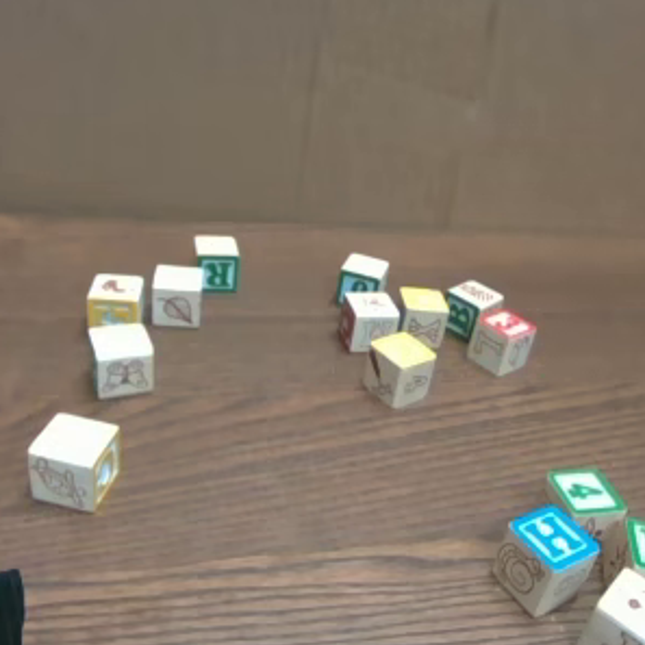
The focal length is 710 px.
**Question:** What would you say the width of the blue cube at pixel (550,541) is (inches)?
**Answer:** 1.7 inches

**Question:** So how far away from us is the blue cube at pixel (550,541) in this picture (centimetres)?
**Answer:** 30.5 centimetres

